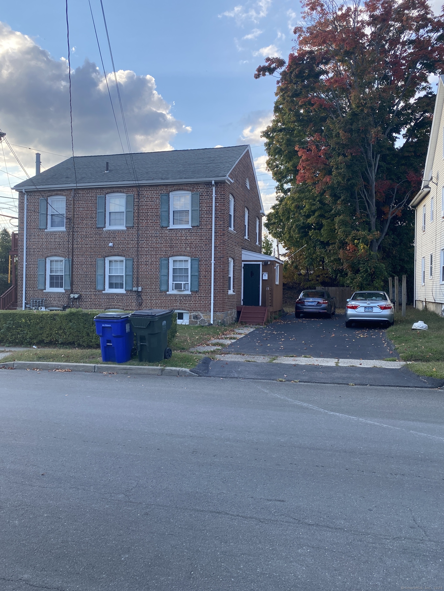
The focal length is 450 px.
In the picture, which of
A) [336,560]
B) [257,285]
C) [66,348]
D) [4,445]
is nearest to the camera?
[336,560]

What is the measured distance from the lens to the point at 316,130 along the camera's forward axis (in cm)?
2884

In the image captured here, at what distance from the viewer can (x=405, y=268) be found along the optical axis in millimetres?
31281

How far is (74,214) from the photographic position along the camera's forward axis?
20.6m

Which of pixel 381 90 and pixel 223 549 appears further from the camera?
pixel 381 90

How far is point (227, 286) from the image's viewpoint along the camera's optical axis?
762 inches

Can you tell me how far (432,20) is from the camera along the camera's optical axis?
84.4ft

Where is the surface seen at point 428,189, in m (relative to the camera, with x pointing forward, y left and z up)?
(22.42, -10.33, 5.28)

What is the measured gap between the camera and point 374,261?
2567cm

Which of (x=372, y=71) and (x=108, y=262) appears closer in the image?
(x=108, y=262)

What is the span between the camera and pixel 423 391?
8.27 metres

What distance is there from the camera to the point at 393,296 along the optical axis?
3206cm

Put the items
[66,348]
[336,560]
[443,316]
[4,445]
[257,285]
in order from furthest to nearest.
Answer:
[257,285] → [443,316] → [66,348] → [4,445] → [336,560]

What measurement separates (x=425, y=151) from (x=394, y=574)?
29625 millimetres

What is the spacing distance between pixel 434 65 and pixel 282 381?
25.4 metres

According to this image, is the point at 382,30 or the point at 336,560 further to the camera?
the point at 382,30

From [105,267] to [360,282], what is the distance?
14.4 meters

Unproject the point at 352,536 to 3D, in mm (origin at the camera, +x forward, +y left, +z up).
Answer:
(3238, -944, -1740)

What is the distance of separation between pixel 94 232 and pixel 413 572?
63.9ft

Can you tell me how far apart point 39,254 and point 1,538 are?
19667 mm

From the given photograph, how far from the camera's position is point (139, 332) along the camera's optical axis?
34.5ft

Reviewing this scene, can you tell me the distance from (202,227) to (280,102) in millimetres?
15301

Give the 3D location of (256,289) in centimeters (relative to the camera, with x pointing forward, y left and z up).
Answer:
(2288, -175, 29)
